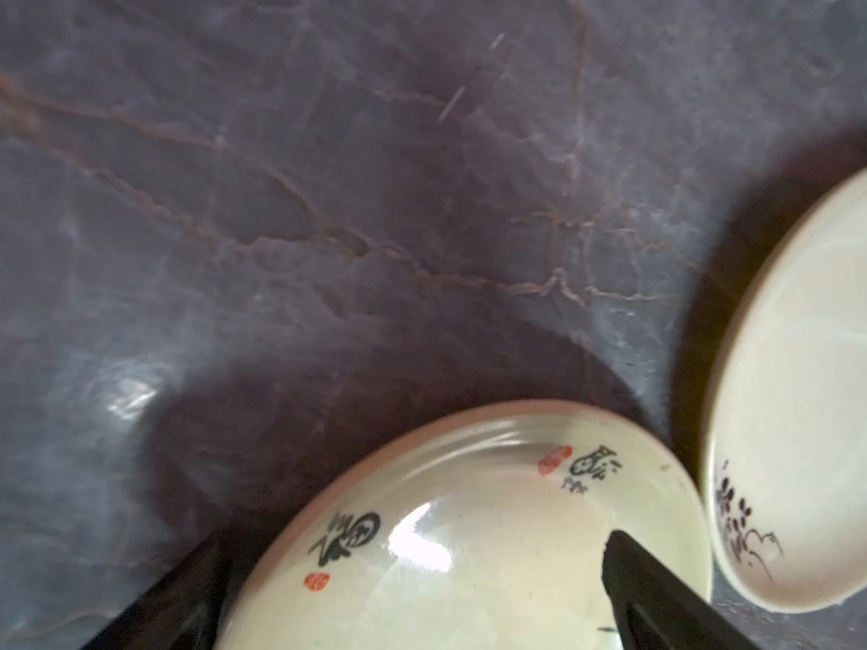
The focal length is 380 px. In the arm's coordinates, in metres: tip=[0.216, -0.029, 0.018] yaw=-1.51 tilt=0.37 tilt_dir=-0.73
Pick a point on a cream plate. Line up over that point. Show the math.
Cream plate: pixel (833, 428)
Where the gripper would land: (405, 540)
Gap right in the picture ≈ 0.172 m
Gap up in the picture ≈ 0.006 m
Picture right, in the arm's axes = (cos(yaw), sin(yaw)) = (cos(-1.51), sin(-1.51)) = (0.061, -0.998)
Picture up, in the arm's axes = (-sin(yaw), cos(yaw)) = (0.998, 0.061)
Move = gap right × picture right + gap up × picture up = 0.172 × (0.061, -0.998) + 0.006 × (0.998, 0.061) = (0.016, -0.171) m
Target = tip + move = (0.216, -0.029) + (0.016, -0.171) = (0.232, -0.200) m
Distance to move = √(0.016² + (-0.171)²) = 0.172 m
Lined up before moving (within 0.02 m)? 0.172 ≥ 0.02, so no
